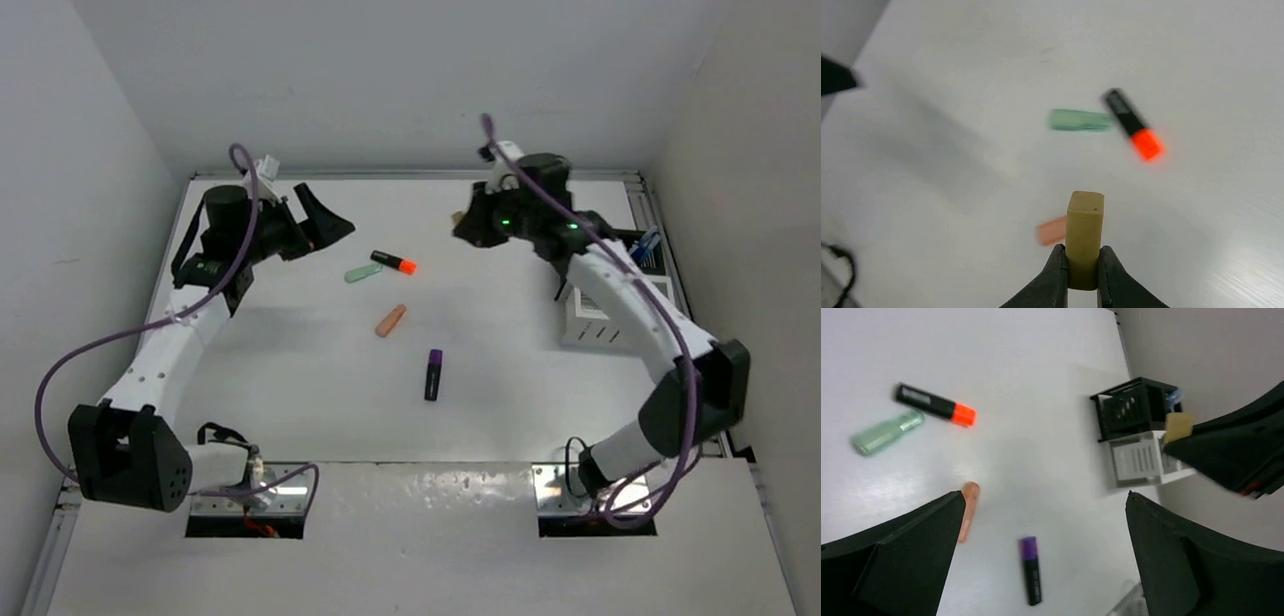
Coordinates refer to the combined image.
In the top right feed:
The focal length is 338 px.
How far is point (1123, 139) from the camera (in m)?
0.42
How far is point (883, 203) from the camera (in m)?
0.53
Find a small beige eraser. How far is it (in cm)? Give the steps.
Location: (1085, 223)
Edge pixels: (1080, 289), (1086, 191)
Span in the image = √((1086 − 1080)² + (289 − 191)²) = 98 px
True span ≈ 3.9 cm
Depth = focal length × true span ÷ span in the image = 338 × 3.9 ÷ 98 = 13.5 cm
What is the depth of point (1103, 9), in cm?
45.9
